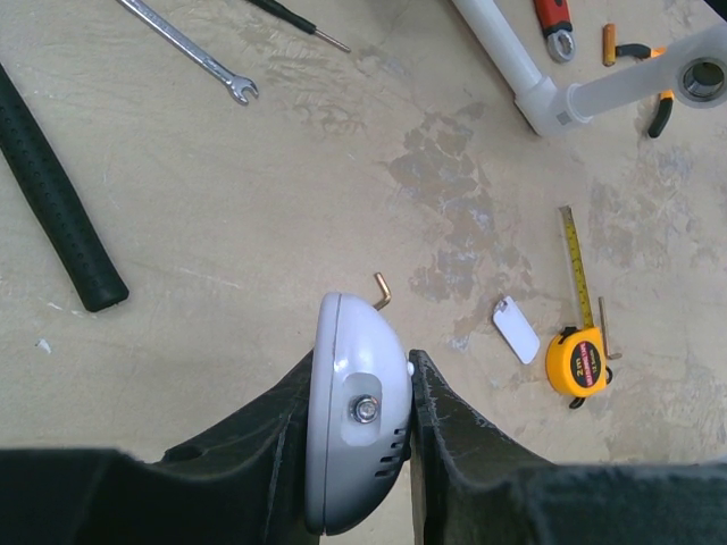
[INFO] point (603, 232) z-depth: 0.466 m.
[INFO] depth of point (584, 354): 0.406 m.
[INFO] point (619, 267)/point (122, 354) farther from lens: Point (619, 267).
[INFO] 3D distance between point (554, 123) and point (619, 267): 0.173 m.
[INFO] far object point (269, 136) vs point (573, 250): Point (573, 250).
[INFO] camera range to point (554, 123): 0.398 m.
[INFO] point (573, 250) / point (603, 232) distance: 0.063 m.
